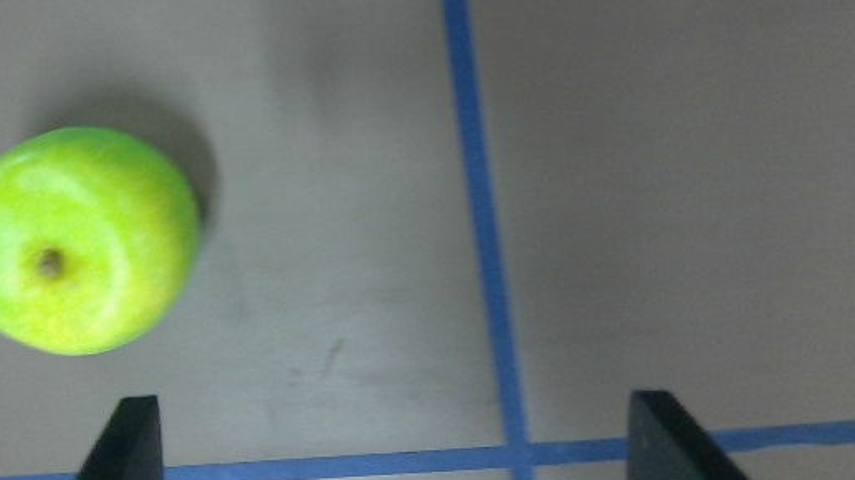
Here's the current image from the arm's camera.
The approach depth from the fingertips to the bright lime-green apple is about 4 inches.
The bright lime-green apple lies to the gripper's left.
To point right at the bright lime-green apple, the image-frame shift for the gripper is up.
